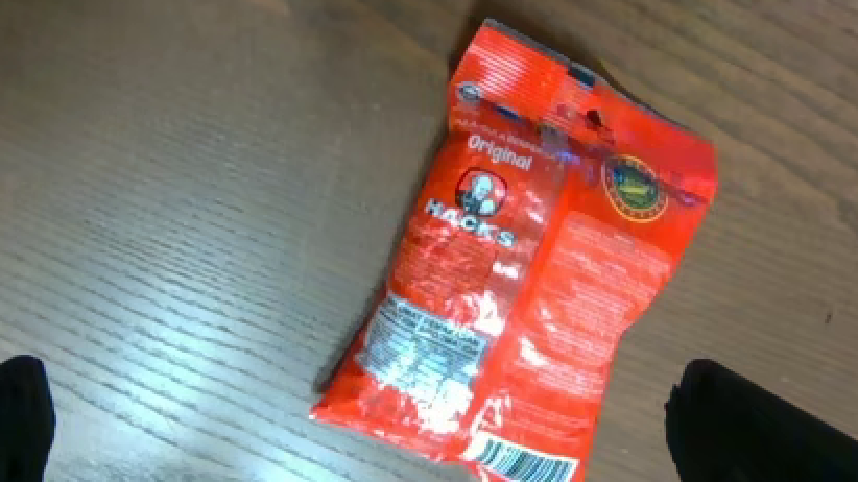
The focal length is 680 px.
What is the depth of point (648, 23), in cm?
27.5
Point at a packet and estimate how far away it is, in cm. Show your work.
Location: (570, 184)
Edge pixels: (441, 460), (606, 83)
Size in pixels = sqrt((606 - 441)^2 + (460 - 83)^2) = 412 px
True size: about 15.6 cm
Distance = focal length * true size / size in pixels = 680 * 15.6 / 412 = 25.7 cm
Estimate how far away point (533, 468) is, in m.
0.26
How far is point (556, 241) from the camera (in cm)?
24.3
